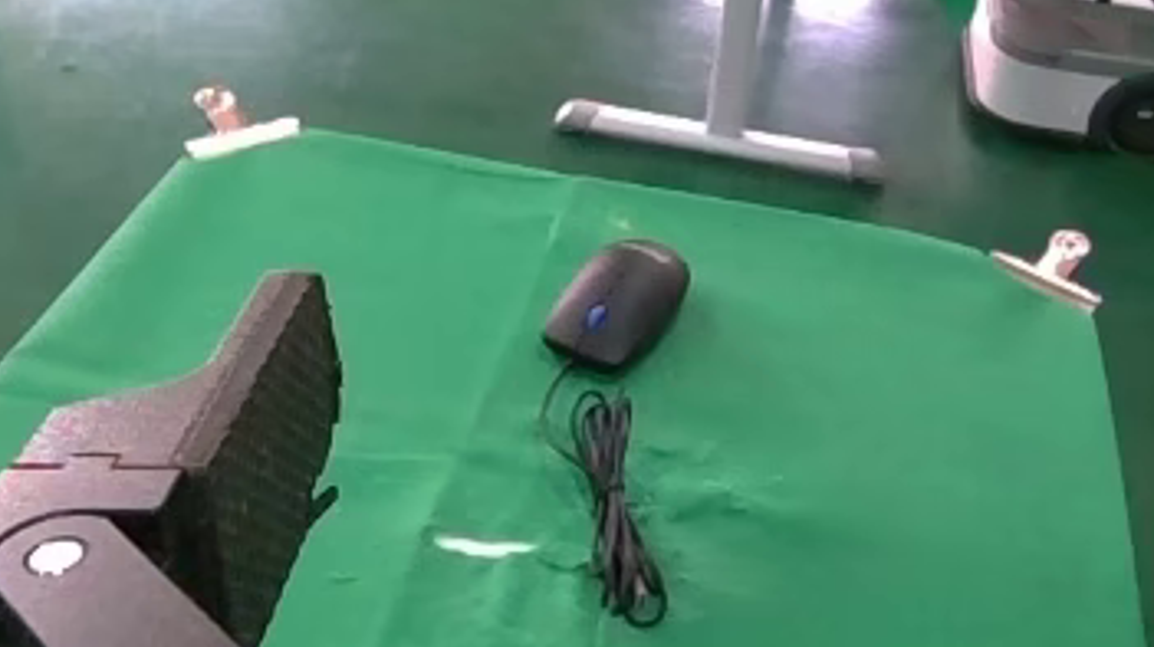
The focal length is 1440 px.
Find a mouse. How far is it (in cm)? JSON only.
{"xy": [616, 303], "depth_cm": 81.0}
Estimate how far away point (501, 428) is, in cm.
74.4
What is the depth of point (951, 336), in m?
0.838
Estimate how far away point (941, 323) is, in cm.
84.5
